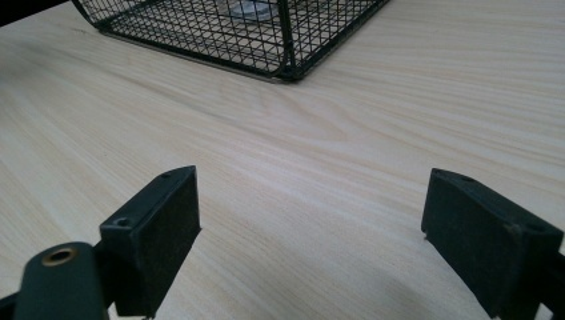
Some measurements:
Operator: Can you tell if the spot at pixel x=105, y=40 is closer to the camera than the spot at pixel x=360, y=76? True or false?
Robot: false
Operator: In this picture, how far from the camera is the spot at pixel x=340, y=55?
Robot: around 0.240 metres
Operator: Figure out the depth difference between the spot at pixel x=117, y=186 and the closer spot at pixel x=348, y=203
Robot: around 0.033 metres
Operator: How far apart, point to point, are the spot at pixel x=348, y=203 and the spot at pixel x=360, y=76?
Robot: around 0.113 metres
